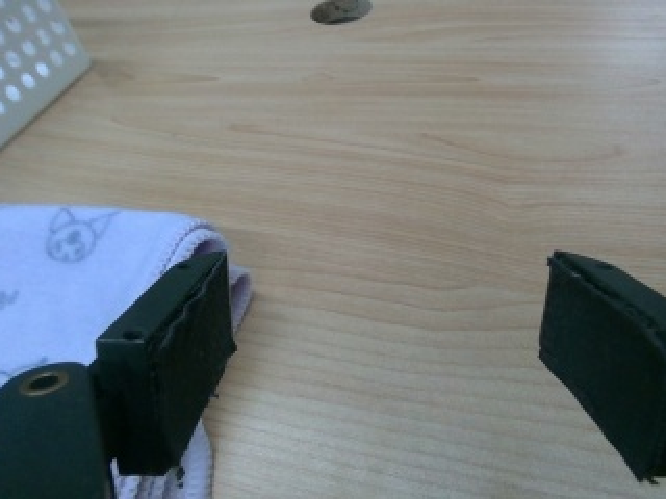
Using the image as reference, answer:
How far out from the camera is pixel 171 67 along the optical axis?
13.37 inches

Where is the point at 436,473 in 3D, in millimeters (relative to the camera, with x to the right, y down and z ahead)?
(32, 69, 138)

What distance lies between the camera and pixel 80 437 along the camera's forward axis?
0.053m

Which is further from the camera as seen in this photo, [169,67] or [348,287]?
[169,67]

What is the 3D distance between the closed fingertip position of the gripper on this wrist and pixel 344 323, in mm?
70

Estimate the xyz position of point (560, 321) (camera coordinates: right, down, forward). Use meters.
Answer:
(0.045, 0.014, 0.087)

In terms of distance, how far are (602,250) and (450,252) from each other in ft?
0.198

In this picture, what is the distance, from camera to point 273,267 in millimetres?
202

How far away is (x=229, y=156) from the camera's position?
0.847ft

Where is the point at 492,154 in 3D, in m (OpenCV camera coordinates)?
(0.080, -0.048, 0.225)

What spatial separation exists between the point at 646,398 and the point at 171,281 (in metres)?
0.081

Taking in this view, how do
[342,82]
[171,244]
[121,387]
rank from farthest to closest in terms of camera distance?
[342,82] → [171,244] → [121,387]

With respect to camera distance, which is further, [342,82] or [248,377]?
[342,82]

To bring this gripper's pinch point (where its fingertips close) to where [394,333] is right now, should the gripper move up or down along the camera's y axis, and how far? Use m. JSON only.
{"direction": "down", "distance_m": 0.026}

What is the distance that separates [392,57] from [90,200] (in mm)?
206

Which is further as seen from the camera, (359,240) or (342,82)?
(342,82)

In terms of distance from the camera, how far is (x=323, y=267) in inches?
7.76

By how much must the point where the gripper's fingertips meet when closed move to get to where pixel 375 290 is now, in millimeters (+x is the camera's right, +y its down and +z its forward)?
(5, 10, 73)

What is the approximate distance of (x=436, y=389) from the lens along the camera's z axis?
0.507 ft

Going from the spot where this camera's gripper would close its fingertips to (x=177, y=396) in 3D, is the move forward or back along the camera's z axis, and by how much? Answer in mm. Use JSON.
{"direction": "back", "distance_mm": 40}

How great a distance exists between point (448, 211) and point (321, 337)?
8.3cm

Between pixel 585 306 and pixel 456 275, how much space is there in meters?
0.104

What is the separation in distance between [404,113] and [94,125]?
204mm

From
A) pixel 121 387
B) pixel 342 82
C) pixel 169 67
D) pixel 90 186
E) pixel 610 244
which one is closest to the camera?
pixel 121 387

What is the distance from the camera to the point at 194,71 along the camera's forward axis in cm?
32.9

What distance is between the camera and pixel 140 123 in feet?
0.970

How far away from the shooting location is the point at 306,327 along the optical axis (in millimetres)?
179
